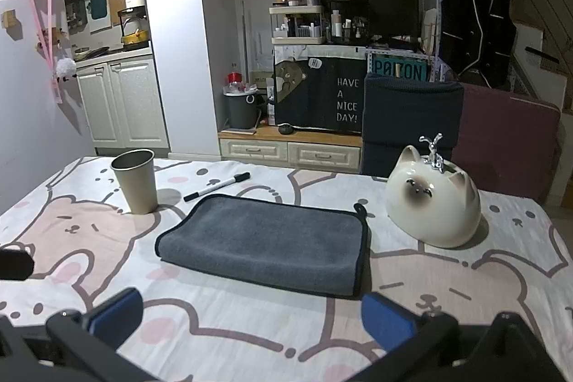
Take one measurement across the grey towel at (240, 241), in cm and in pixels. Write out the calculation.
Real size ≈ 30.4 cm
Opposite edges: (160, 235), (364, 251)
Size in the image = √((364 - 160)² + (251 - 235)²) = 205 px
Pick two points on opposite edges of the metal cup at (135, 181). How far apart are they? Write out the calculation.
Real size ≈ 6.8 cm
Opposite edges: (118, 183), (155, 180)
Size in the image = √((155 - 118)² + (183 - 180)²) = 37 px
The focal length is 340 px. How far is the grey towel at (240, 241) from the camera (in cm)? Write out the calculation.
Distance from the camera = focal length · real size / size in the image = 340 · 30.4 / 205 = 50.4 cm
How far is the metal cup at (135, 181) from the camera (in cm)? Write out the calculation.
Distance from the camera = focal length · real size / size in the image = 340 · 6.8 / 37 = 62.5 cm
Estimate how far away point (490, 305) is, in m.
0.37
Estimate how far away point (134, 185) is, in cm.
58.3
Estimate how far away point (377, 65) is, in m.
1.80
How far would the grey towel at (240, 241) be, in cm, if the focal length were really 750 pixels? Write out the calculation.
Distance from the camera = focal length · real size / size in the image = 750 · 30.4 / 205 = 111.2 cm
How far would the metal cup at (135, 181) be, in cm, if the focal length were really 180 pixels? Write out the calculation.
Distance from the camera = focal length · real size / size in the image = 180 · 6.8 / 37 = 33.1 cm
